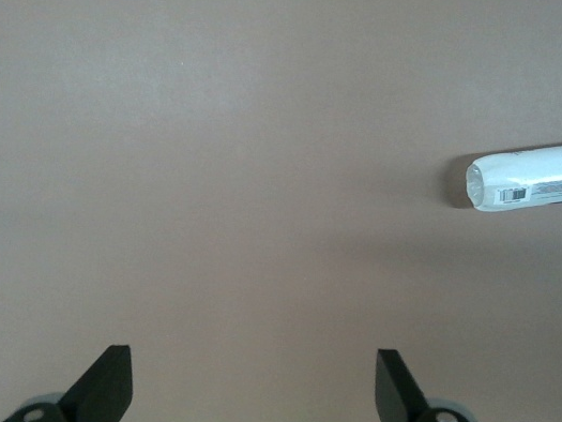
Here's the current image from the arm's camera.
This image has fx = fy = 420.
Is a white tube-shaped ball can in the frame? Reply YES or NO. YES
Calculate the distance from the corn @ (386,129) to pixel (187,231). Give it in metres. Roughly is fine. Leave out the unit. can't see any corn
